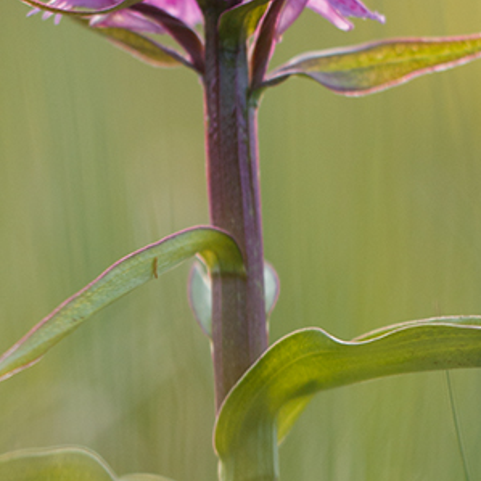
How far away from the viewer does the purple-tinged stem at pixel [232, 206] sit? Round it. I'd say 24 cm.
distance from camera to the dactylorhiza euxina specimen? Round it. Close to 24 cm.
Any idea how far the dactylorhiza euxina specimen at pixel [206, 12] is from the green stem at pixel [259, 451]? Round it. It comes to 6 cm.
